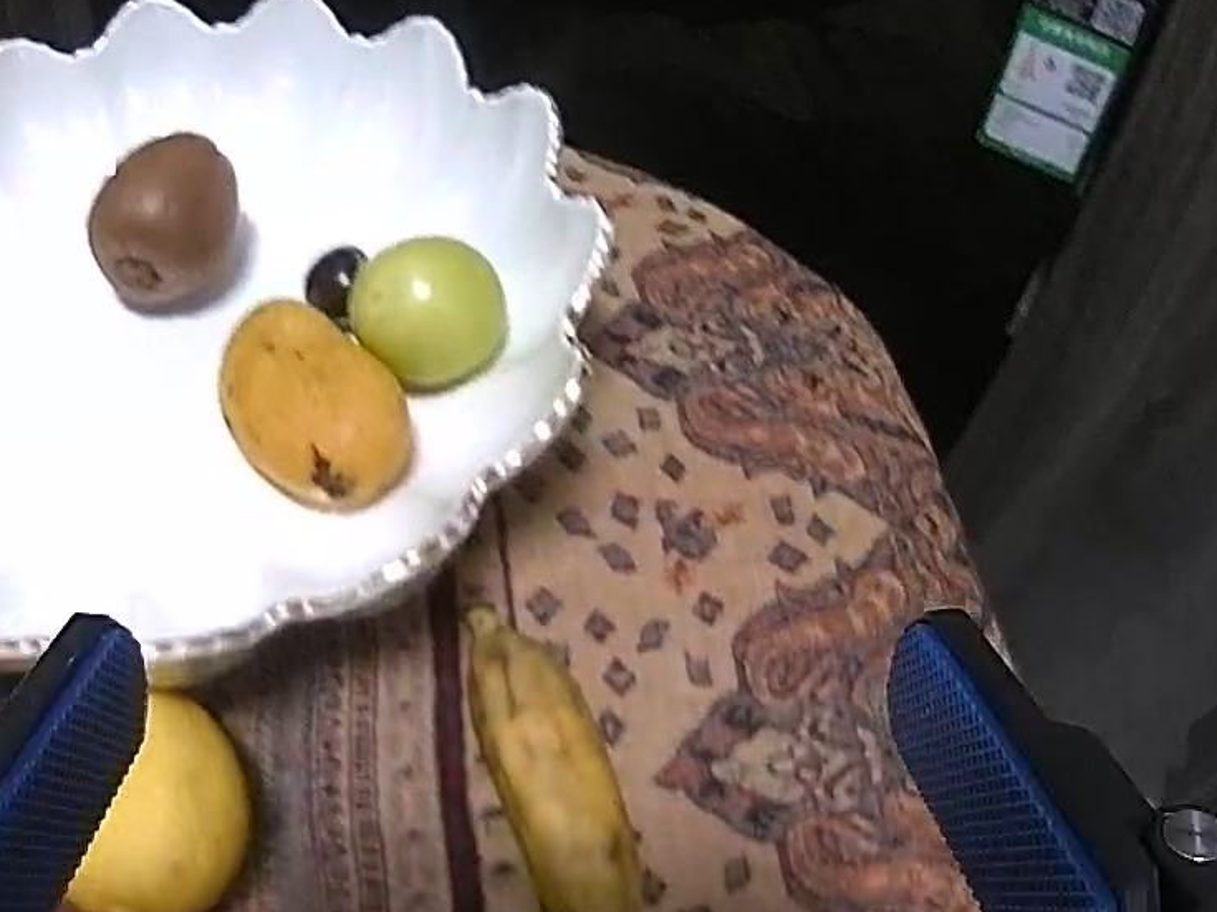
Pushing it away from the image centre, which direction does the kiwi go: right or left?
left
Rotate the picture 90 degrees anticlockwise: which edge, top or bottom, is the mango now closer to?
bottom
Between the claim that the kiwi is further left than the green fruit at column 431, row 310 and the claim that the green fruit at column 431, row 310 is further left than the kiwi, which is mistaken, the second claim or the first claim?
the second claim
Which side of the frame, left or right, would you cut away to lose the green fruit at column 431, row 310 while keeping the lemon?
right
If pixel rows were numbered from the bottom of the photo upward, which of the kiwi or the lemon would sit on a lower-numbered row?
the lemon
